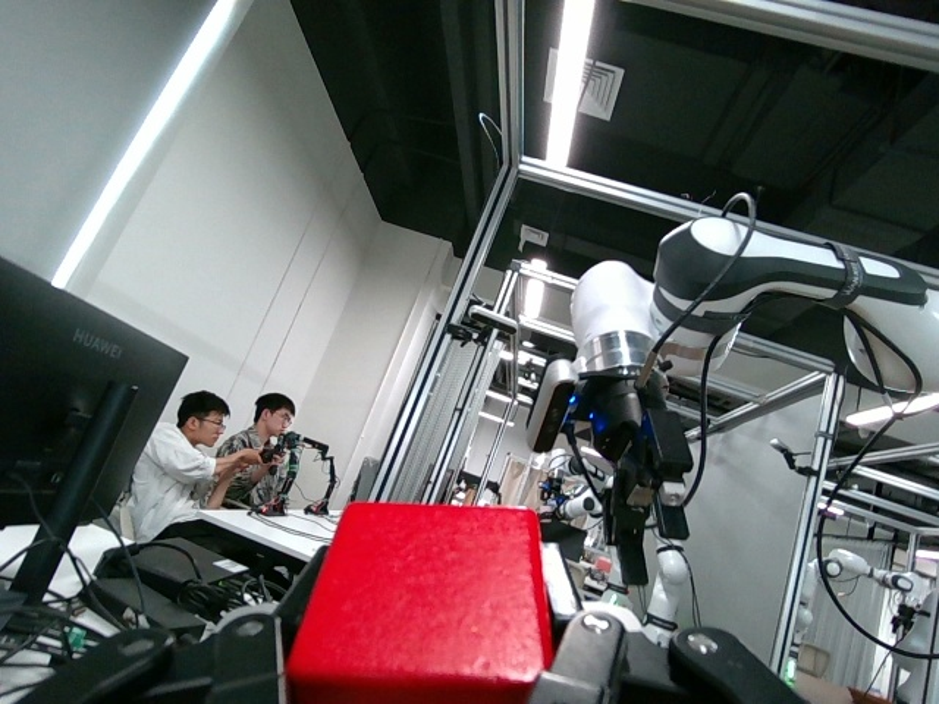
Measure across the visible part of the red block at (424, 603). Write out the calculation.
Real size ≈ 5.0 cm
Endpoints: (310, 603), (546, 603)
Size in the image = 546 − 310 = 236 px
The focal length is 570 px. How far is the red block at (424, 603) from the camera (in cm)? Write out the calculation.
Distance from the camera = focal length × real size ÷ size in the image = 570 × 5.0 ÷ 236 = 12.1 cm
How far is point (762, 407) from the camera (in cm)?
253.3
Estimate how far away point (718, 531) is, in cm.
264.5
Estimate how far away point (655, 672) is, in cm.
10.2
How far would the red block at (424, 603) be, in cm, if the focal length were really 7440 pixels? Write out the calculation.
Distance from the camera = focal length × real size ÷ size in the image = 7440 × 5.0 ÷ 236 = 157.6 cm
